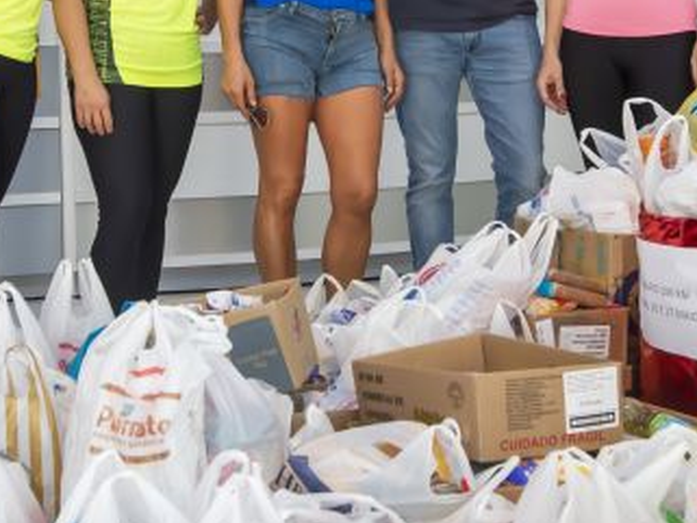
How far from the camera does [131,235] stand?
4.04m

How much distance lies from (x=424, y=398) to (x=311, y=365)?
1.76 ft

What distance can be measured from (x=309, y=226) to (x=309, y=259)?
0.40ft

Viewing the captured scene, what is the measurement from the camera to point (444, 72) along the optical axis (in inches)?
160

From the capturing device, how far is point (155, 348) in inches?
92.2

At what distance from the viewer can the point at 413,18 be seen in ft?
13.3

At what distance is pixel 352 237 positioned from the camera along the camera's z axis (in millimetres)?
4200

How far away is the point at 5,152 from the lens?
13.2 ft

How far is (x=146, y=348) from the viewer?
2391mm

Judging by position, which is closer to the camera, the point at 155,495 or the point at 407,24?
the point at 155,495

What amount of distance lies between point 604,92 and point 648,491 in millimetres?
2064

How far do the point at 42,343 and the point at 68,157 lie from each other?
104 inches

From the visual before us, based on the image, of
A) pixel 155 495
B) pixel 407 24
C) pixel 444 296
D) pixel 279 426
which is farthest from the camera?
pixel 407 24

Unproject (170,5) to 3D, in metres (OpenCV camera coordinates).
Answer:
(-0.41, -0.59, 3.98)

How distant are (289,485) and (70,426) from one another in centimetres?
32

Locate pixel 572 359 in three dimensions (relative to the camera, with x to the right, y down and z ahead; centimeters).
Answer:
(35, 15, 269)

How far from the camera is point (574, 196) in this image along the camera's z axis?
3461mm

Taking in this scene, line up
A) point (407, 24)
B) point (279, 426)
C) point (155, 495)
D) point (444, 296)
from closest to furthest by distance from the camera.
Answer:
point (155, 495)
point (279, 426)
point (444, 296)
point (407, 24)

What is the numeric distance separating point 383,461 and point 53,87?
3662 mm

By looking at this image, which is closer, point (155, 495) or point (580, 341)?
point (155, 495)

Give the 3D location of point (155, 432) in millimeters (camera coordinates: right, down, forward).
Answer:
(-255, 226, 2292)

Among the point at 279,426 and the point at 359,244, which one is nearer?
the point at 279,426

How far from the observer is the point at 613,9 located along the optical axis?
12.9 feet
